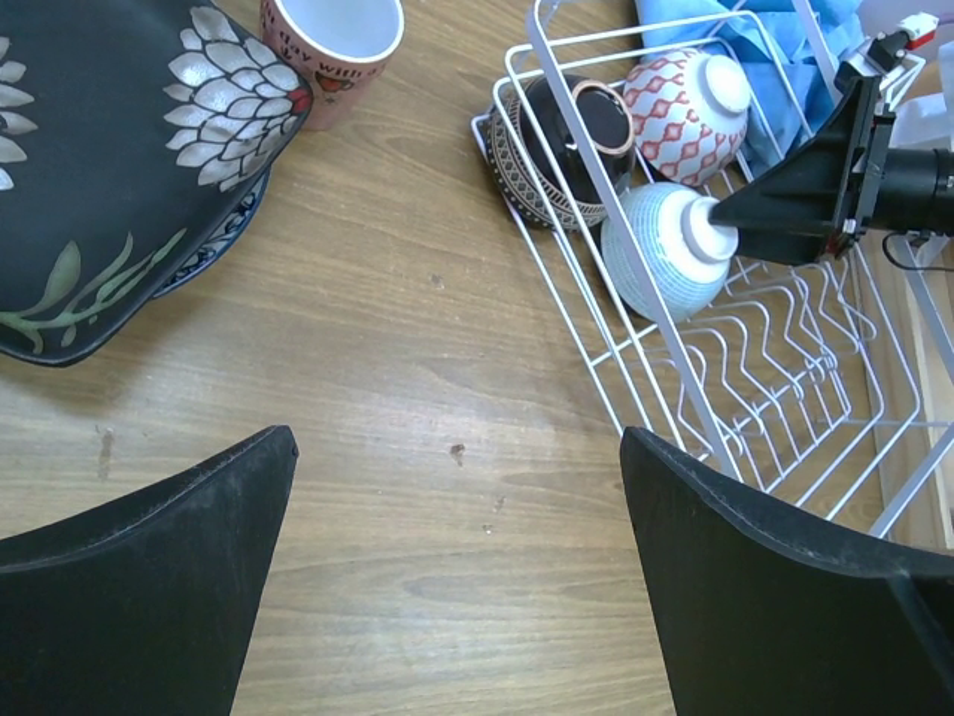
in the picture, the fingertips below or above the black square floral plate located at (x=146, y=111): Below
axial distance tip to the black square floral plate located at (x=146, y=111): 183 mm
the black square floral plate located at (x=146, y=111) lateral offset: Left: 150 mm
